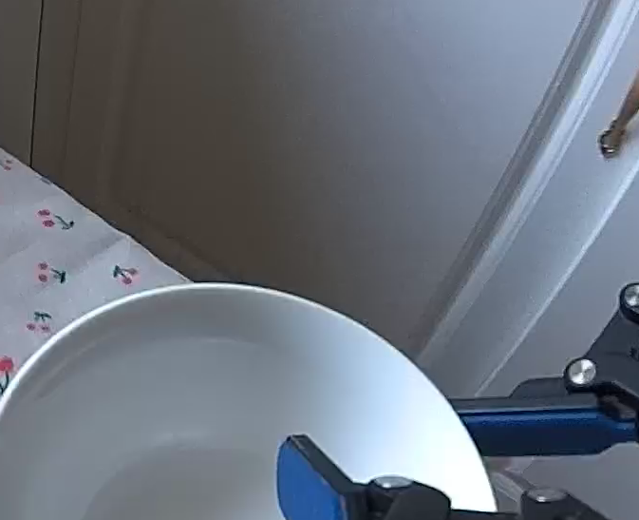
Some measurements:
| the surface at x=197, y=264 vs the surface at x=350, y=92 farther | the surface at x=197, y=264 |
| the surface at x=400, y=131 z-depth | 631 mm |
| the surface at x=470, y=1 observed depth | 540 mm |
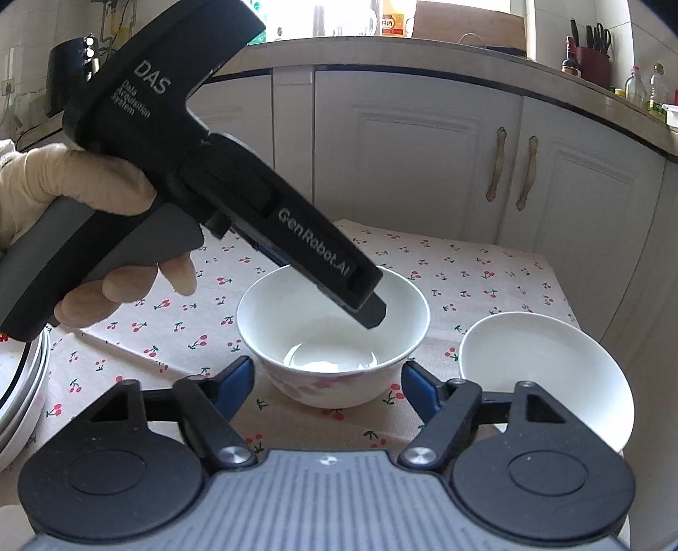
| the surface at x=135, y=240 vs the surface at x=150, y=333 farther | the surface at x=150, y=333 |
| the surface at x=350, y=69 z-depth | 459 mm |
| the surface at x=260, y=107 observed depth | 538 mm |
